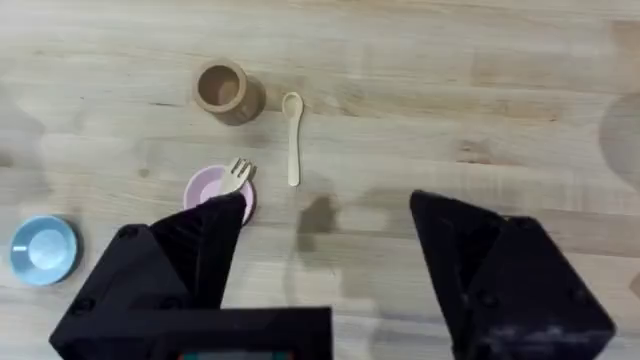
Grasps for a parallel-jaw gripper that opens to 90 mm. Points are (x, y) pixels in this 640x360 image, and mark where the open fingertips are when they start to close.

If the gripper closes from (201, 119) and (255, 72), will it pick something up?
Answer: Yes

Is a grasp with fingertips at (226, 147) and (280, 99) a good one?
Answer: No

